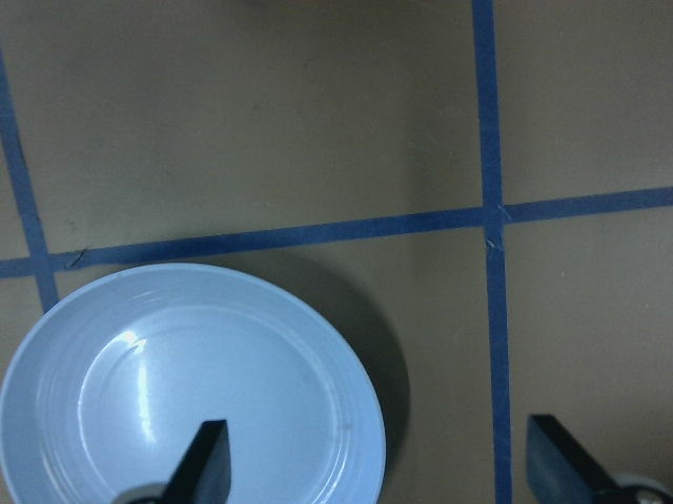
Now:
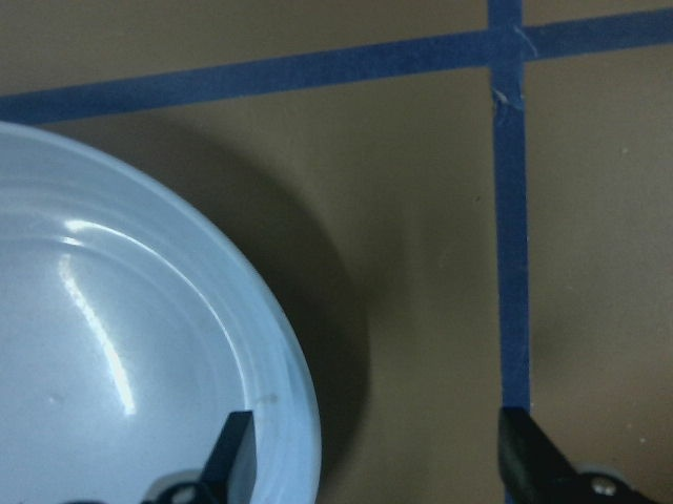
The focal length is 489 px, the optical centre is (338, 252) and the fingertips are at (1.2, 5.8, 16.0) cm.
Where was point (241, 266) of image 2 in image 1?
[337, 340]
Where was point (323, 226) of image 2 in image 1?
[385, 316]
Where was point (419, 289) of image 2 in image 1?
[441, 356]
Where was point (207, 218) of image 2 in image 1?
[317, 312]
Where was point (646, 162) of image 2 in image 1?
[576, 280]
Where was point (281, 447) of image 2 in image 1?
[353, 459]
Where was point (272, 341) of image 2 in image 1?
[352, 390]
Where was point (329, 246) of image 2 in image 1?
[388, 328]
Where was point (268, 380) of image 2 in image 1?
[348, 415]
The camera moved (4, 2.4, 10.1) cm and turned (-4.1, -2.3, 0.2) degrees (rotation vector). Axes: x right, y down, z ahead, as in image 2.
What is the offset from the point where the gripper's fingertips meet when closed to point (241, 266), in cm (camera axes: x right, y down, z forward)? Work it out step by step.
Same point in image 1: (337, 340)
Lens distortion: small
With the camera's turn undone = (337, 340) rotated by (4.1, 2.3, -0.2) degrees = (357, 304)
Parallax in x = 357 - 241 = 116 px
Pixels from centre = 357 - 338 = 19 px
Depth = (focal length * move right - pixels from centre * move ahead) / parallax = (489 * 4 - 19 * 10.1) / 116 = (1956 - 191.9) / 116 = 1764.1 / 116 = 15.2 cm
Right of the camera = (x - centre x) * depth / focal length = (241 - 338) * 15.2 / 489 = -3.0 cm
Down from the camera = (y - centre y) * depth / focal length = (266 - 252) * 15.2 / 489 = 0.4 cm
Offset = (right, down, depth) - fingertips = (-3.0, 0.4, 15.2) - (1.2, 5.8, 16.0) = (-4.2, -5.4, -0.8) cm
Would the fingertips close on that exact spot? no
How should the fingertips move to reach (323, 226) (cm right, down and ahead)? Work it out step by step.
Same point in image 1: (385, 316)
Lens distortion: small
With the camera's turn undone = (385, 316) rotated by (4.1, 2.3, -0.2) degrees = (405, 281)
Parallax in x = 405 - 323 = 82 px
Pixels from centre = 405 - 338 = 67 px
Depth = (focal length * move right - pixels from centre * move ahead) / parallax = (489 * 4 - 67 * 10.1) / 82 = (1956 - 676.7) / 82 = 1279.3 / 82 = 15.6 cm
Right of the camera = (x - centre x) * depth / focal length = (323 - 338) * 15.6 / 489 = -0.5 cm
Down from the camera = (y - centre y) * depth / focal length = (226 - 252) * 15.6 / 489 = -0.8 cm
Offset = (right, down, depth) - fingertips = (-0.5, -0.8, 15.6) - (1.2, 5.8, 16.0) = (-1.7, -6.6, -0.4) cm
Would the fingertips close on that exact spot? no
